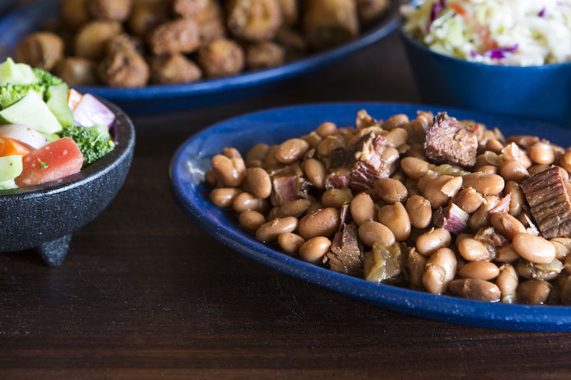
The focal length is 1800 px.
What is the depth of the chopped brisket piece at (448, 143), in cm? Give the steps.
Endpoints: (424, 142), (478, 142)
True span: about 2.1 cm
Span in pixels = 478 - 424 = 54 px
Depth = focal length * true span / span in pixels = 1800 * 2.1 / 54 = 70.0 cm
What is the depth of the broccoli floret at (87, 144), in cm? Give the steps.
Endpoints: (67, 127), (93, 162)
True span: about 1.7 cm
Span in pixels = sqrt((93 - 67)^2 + (162 - 127)^2) = 44 px
Depth = focal length * true span / span in pixels = 1800 * 1.7 / 44 = 69.5 cm
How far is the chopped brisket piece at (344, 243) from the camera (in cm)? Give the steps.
Endpoints: (348, 203), (340, 272)
True span: about 2.6 cm
Span in pixels = sqrt((348 - 340)^2 + (272 - 203)^2) = 69 px
Depth = focal length * true span / span in pixels = 1800 * 2.6 / 69 = 67.8 cm
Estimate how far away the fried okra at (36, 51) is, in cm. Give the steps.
Endpoints: (14, 51), (64, 51)
True span: about 2.3 cm
Span in pixels = 64 - 14 = 50 px
Depth = focal length * true span / span in pixels = 1800 * 2.3 / 50 = 82.8 cm
